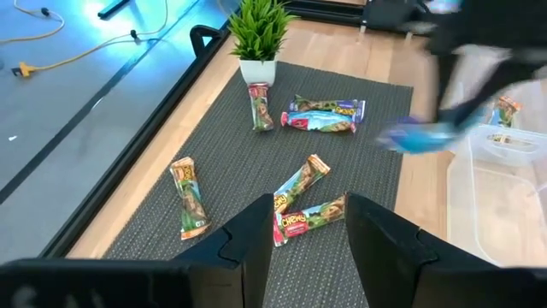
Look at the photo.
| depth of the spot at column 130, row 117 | 173.4cm |
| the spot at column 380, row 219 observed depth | 7.9cm |
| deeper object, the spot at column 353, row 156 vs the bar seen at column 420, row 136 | the spot at column 353, row 156 |
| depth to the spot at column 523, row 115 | 48.7cm |
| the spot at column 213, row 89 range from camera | 56.6cm |
